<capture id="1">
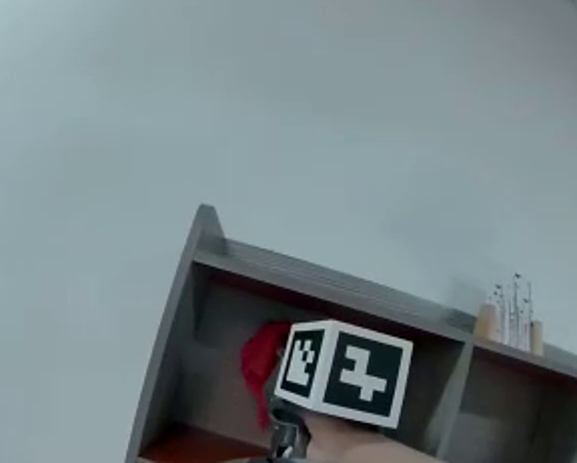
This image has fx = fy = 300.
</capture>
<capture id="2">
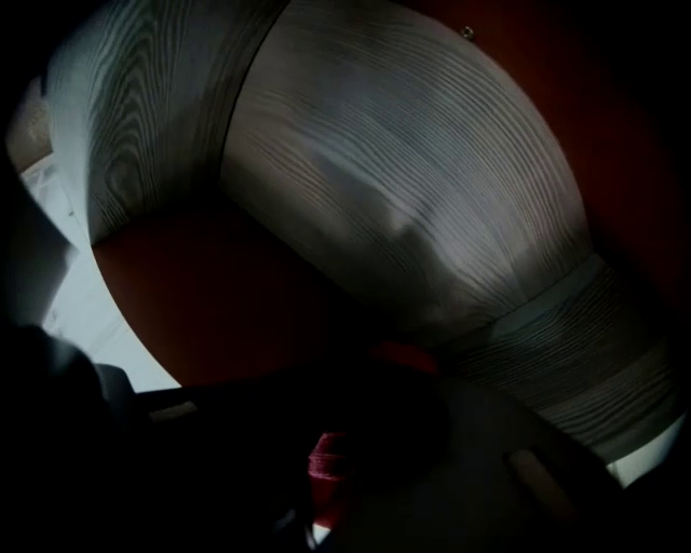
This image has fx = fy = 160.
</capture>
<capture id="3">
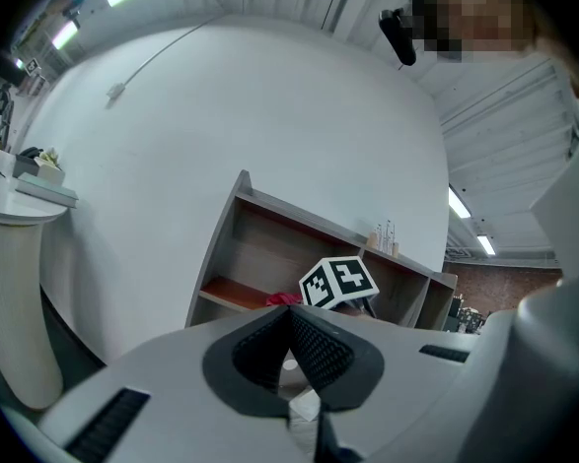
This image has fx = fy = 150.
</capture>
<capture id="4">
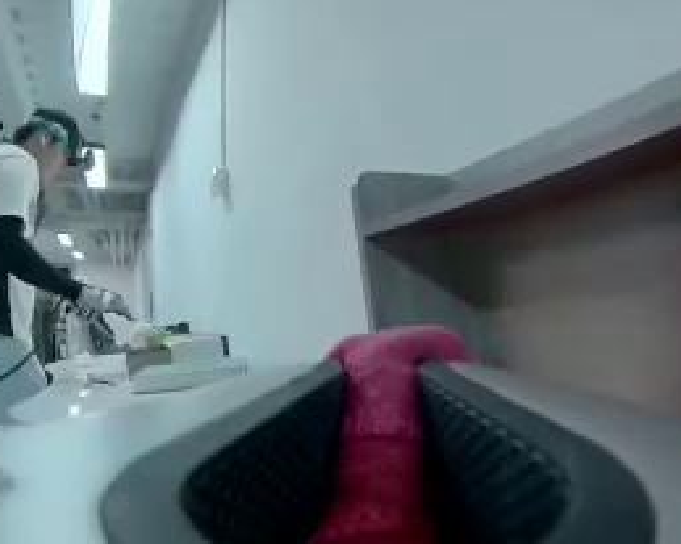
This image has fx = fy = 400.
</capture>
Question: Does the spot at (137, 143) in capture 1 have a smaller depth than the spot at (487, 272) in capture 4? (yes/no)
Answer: no

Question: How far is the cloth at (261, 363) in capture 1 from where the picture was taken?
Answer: around 345 millimetres

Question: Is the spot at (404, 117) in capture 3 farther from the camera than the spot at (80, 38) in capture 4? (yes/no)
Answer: no

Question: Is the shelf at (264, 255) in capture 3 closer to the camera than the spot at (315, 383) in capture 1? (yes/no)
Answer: no

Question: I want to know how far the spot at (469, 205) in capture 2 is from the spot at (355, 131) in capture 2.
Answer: around 82 millimetres

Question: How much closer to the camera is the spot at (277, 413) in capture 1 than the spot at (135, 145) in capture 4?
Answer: 3554 millimetres

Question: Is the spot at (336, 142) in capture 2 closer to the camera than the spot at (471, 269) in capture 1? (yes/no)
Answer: yes

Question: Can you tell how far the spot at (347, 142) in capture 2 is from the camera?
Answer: around 83 millimetres

